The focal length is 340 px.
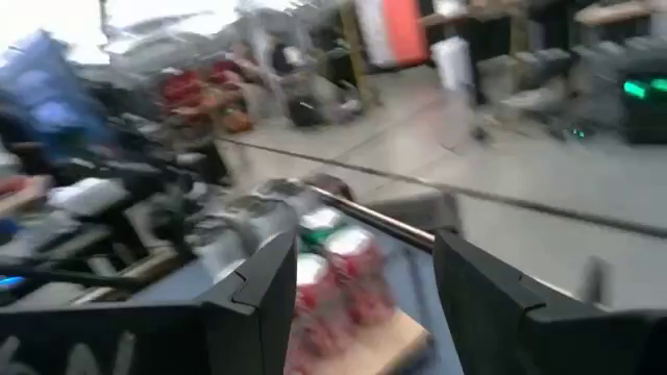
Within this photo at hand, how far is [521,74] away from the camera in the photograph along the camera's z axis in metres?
3.08

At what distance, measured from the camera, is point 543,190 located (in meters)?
2.05

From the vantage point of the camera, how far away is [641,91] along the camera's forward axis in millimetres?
1980

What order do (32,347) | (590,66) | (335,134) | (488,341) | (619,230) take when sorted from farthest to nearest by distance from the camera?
(335,134) > (590,66) > (619,230) > (488,341) > (32,347)

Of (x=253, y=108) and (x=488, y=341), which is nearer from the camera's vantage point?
(x=488, y=341)

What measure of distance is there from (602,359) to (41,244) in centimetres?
155.1

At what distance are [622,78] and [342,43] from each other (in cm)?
360.5

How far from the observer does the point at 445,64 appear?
4.56 metres

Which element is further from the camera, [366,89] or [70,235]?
[366,89]

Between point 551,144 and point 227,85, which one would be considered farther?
point 227,85

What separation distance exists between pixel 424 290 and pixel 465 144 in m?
2.77

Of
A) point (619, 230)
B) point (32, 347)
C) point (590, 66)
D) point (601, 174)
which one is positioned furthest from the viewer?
point (590, 66)

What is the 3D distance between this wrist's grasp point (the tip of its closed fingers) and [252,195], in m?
0.51

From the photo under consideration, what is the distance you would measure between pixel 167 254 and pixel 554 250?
164.5 centimetres

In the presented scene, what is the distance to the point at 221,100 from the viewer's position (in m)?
5.07

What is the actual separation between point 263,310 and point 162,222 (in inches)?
34.14

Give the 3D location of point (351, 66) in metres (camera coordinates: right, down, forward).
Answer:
(0.208, -1.825, 4.998)

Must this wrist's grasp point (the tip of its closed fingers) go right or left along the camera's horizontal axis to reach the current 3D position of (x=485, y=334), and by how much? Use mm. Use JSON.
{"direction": "right", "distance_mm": 22}

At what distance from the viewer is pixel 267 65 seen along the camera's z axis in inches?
196.79

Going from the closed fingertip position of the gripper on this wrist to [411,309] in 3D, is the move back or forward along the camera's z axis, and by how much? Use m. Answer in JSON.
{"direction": "forward", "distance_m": 0.391}

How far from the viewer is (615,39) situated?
2122 mm

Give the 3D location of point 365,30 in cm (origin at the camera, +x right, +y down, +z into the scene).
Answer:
(43.3, -249.7, 530.2)

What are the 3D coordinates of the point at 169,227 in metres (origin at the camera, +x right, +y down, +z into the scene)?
(-0.419, 0.095, 0.840)

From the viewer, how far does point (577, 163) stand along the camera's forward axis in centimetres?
218.6

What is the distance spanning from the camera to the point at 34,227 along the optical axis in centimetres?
130.5

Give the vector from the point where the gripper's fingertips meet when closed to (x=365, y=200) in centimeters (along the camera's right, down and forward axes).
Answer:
(21.1, 6.8, 261.3)

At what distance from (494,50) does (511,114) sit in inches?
47.31
